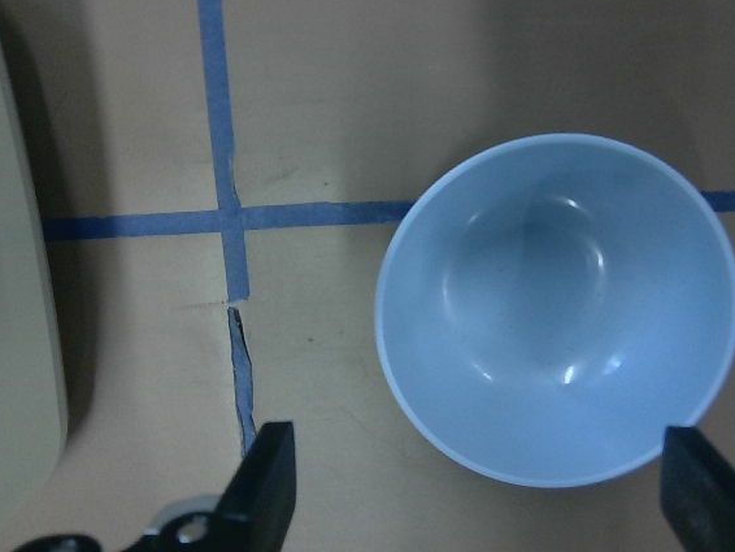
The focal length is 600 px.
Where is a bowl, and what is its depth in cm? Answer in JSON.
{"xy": [559, 298], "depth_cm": 27.4}
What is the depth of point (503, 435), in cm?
25.3
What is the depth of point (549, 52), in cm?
25.9
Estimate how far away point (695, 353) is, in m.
0.242
